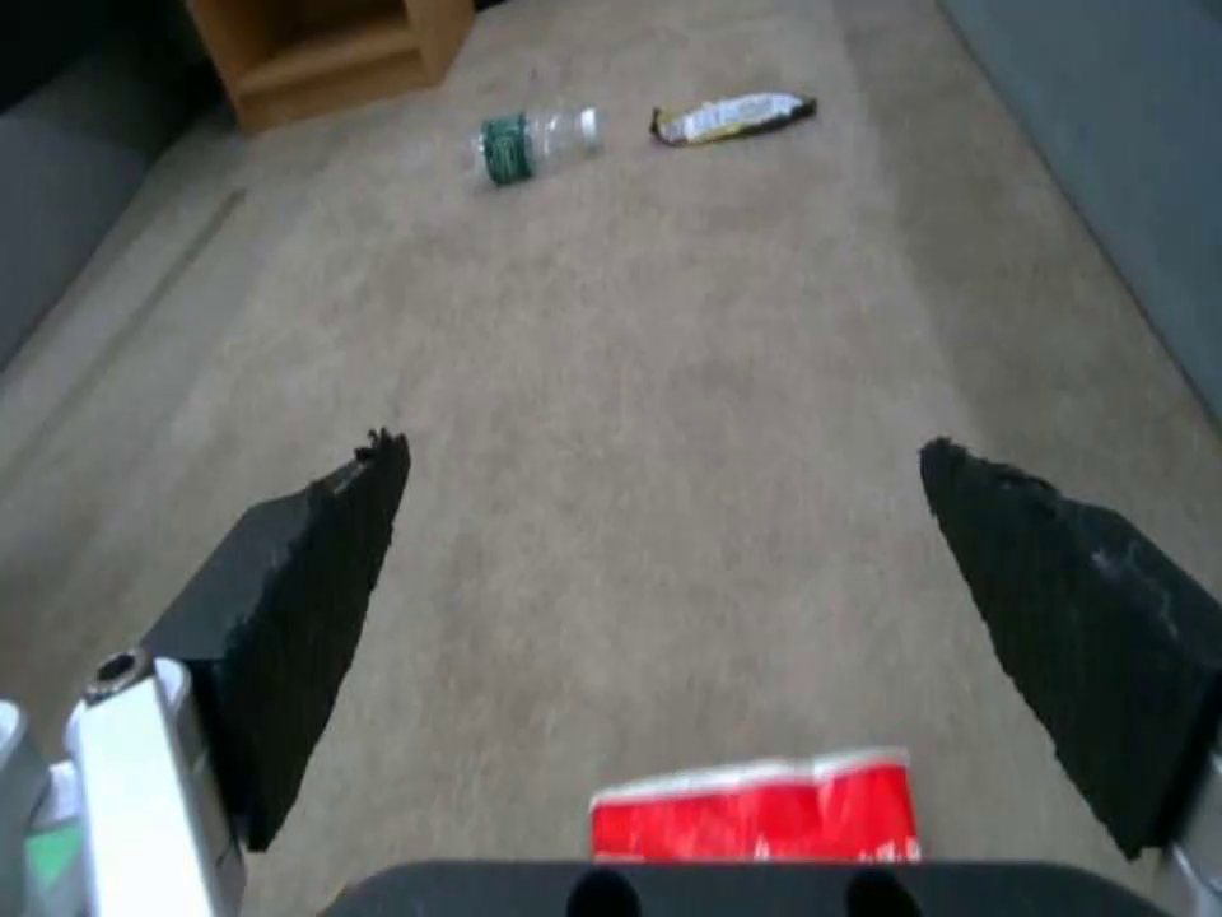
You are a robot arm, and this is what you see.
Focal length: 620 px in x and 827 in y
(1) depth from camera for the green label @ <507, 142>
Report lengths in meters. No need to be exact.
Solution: 0.79 meters
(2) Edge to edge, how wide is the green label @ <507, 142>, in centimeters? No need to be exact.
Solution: 6 centimeters
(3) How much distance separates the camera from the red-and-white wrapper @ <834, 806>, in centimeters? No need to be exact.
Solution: 31 centimeters
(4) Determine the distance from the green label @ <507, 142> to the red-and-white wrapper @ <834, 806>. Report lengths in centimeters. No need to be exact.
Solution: 69 centimeters
